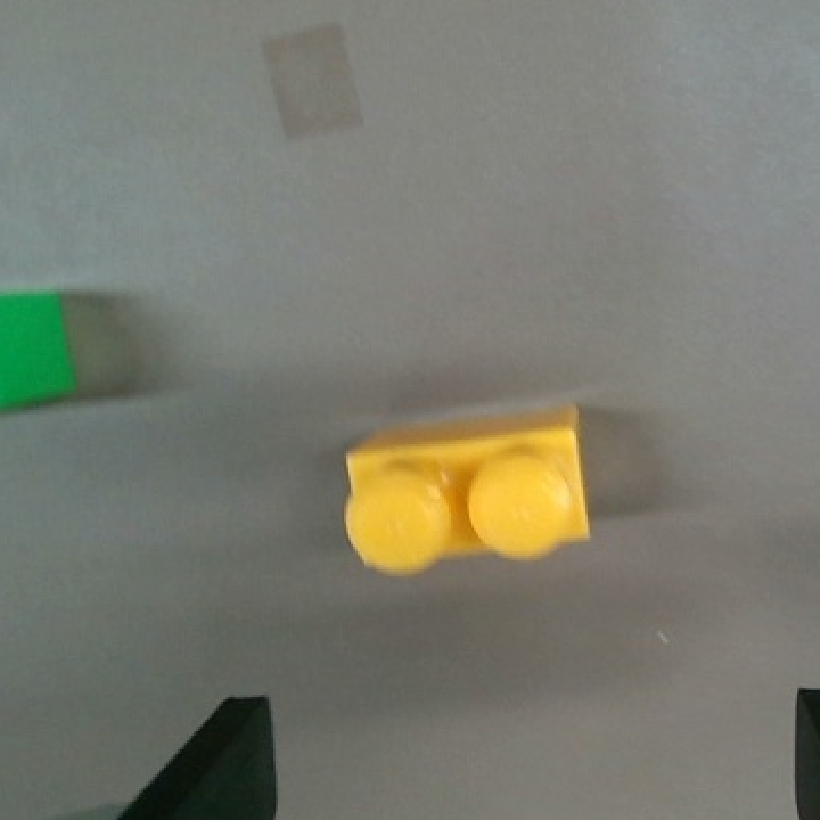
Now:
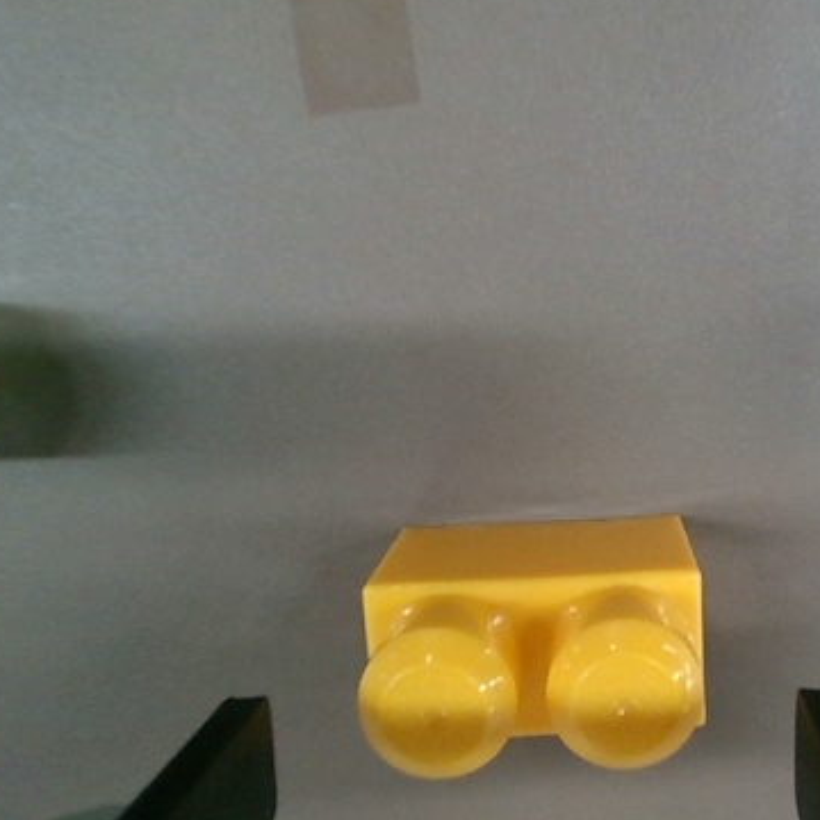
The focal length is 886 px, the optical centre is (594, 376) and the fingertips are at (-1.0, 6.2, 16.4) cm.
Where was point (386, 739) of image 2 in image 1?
[365, 546]
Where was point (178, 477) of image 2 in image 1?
[217, 403]
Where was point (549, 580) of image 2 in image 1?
[471, 442]
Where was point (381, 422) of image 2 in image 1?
[356, 352]
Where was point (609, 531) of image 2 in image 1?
[522, 418]
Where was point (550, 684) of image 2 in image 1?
[470, 502]
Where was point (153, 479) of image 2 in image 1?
[199, 406]
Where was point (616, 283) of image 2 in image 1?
[514, 240]
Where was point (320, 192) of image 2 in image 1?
[299, 194]
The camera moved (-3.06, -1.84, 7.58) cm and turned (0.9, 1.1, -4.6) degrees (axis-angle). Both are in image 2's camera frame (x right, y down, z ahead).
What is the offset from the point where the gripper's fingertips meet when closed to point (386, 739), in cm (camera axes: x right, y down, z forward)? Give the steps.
In image 1: (365, 546)
Lens distortion: small
Without the rotation = (365, 546) rotated by (-0.9, -1.1, 4.6) degrees = (332, 542)
Shift in y = 542 − 739 = -197 px
Pixels from centre = 542 − 376 = 166 px
Depth = (focal length × move down − pixels from centre × move ahead) / shift = (886 × (-1.84) − 166 × 7.58) / (-197) = (-1630.24 − 1258.28) / (-197) = -2888.52 / (-197) = 14.7 cm
Right of the camera = (x − centre x) × depth / focal length = (386 − 594) × 14.7 / 886 = -3.5 cm
Down from the camera = (y − centre y) × depth / focal length = (739 − 376) × 14.7 / 886 = 6.0 cm
Offset = (right, down, depth) − fingertips = (-3.5, 6.0, 14.7) − (-1.0, 6.2, 16.4) = (-2.5, -0.2, -1.7) cm
Between the fingers? maybe
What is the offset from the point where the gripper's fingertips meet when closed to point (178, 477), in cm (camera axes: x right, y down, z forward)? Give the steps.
In image 1: (217, 403)
Lens distortion: small
Without the rotation = (217, 403) rotated by (-0.9, -1.1, 4.6) degrees = (195, 386)
Shift in y = 386 − 477 = -91 px
Pixels from centre = 386 − 376 = 10 px
Depth = (focal length × move down − pixels from centre × move ahead) / shift = (886 × (-1.84) − 10 × 7.58) / (-91) = (-1630.24 − 75.8) / (-91) = -1706.04 / (-91) = 18.7 cm
Right of the camera = (x − centre x) × depth / focal length = (178 − 594) × 18.7 / 886 = -8.8 cm
Down from the camera = (y − centre y) × depth / focal length = (477 − 376) × 18.7 / 886 = 2.1 cm
Offset = (right, down, depth) − fingertips = (-8.8, 2.1, 18.7) − (-1.0, 6.2, 16.4) = (-7.8, -4.1, 2.3) cm
Between the fingers? no
